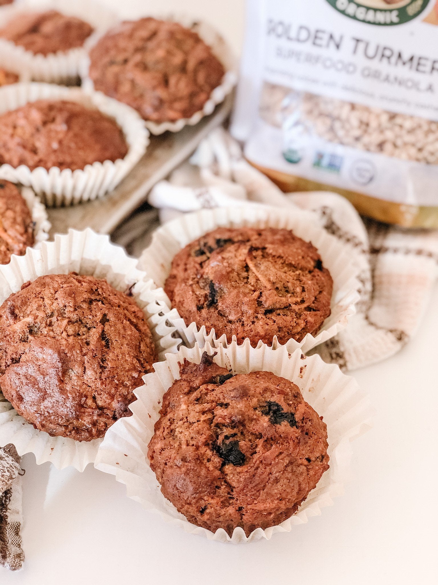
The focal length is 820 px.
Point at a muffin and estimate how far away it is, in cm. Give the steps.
Position in the image: (237, 448)
Edge pixels: (160, 416), (318, 481)
Size in the image = √((318 - 160)² + (481 - 416)²) = 171 px
Real size ≈ 6.8 cm
Distance = focal length · real size / size in the image = 820 · 6.8 / 171 = 32.6 cm
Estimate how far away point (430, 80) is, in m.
0.424
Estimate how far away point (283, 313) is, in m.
0.374
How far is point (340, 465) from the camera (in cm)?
33.5
